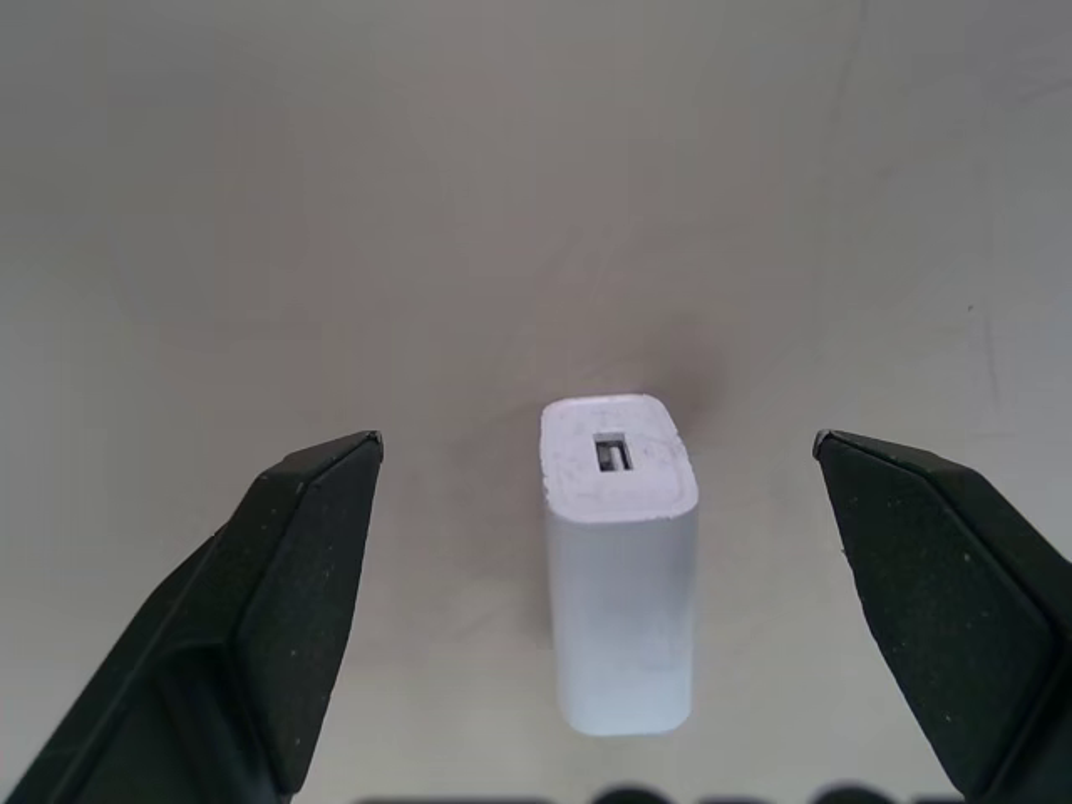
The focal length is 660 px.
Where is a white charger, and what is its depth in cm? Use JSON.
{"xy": [620, 481], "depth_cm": 9.8}
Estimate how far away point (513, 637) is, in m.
0.137
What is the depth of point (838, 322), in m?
0.118
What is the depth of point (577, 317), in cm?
11.5
